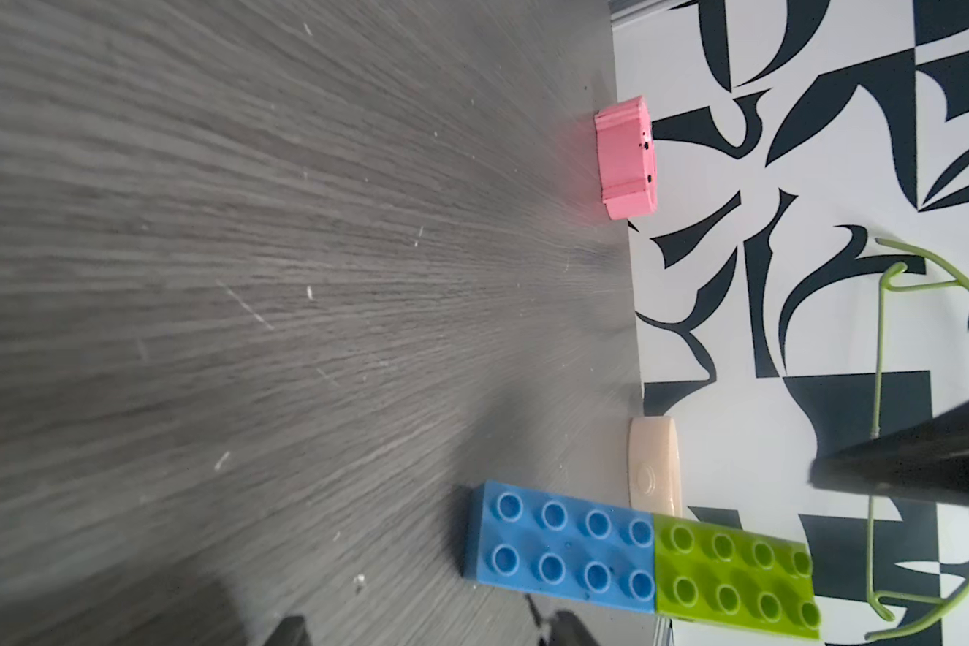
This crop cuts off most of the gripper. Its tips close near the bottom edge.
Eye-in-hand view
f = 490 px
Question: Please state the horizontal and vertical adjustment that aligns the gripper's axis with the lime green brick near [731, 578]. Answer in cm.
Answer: 10.0 to the right; 4.1 down

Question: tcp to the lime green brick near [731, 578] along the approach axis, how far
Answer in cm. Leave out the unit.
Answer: 5.0

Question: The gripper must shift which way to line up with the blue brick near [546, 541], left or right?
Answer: right

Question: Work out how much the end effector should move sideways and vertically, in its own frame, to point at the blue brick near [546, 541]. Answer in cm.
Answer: 4.0 to the right; 2.8 down

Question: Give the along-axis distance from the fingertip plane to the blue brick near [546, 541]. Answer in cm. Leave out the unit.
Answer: 5.2

